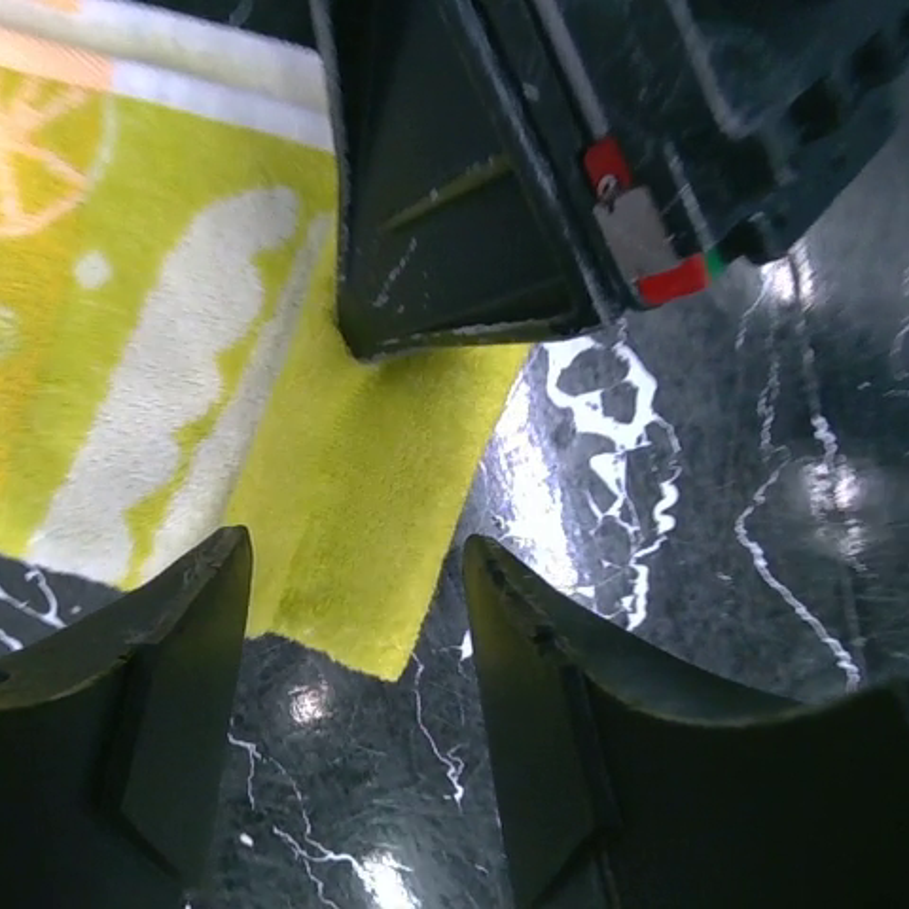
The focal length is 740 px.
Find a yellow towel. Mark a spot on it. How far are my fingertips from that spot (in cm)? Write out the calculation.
Where the fingertips would meet: pixel (356, 557), depth ≈ 14.9 cm
Yellow towel: pixel (42, 324), depth ≈ 16.5 cm
Ahead = object depth - fingertip depth = 16.5 - 14.9 = 1.6 cm
Right of the fingertips ≈ -7.1 cm
Down from the fingertips ≈ -5.0 cm
Straight-line distance = √(ahead² + right² + down²) = √(1.6² + (-7.1)² + (-5.0)²) = 8.8 cm
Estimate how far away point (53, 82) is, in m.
0.153
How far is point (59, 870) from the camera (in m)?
0.066
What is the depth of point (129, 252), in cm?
16.3
